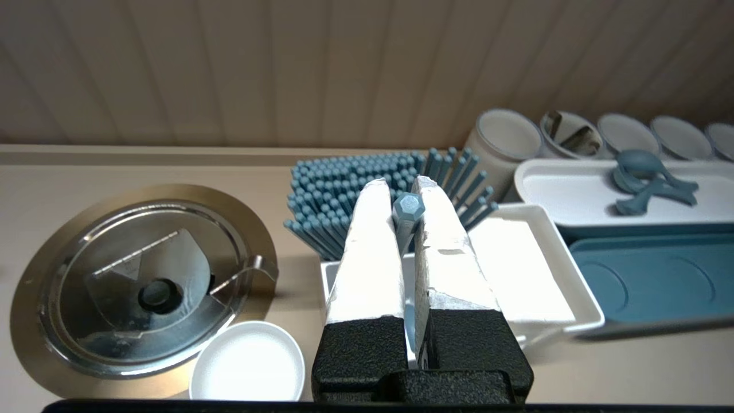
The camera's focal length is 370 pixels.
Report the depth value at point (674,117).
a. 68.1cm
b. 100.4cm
a
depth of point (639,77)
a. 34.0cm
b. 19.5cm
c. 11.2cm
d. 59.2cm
d
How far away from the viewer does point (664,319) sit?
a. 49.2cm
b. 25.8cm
a
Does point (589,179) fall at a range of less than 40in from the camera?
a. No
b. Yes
b
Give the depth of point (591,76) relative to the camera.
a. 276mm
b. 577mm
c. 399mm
b
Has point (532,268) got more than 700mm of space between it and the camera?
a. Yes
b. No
b
